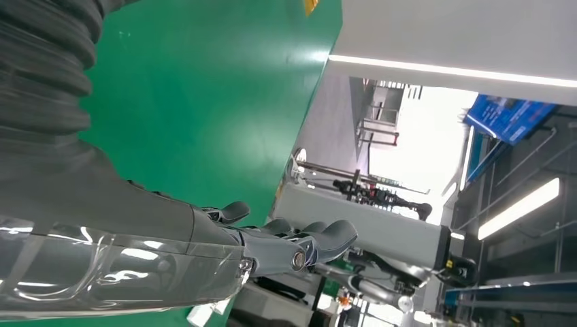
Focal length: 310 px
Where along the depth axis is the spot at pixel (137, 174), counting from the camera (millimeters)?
It's 415 millimeters away.

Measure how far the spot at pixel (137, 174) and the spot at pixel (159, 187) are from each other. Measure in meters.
0.052 meters

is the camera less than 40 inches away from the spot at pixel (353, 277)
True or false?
false

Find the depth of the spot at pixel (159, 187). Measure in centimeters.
About 46.1 centimeters from the camera.

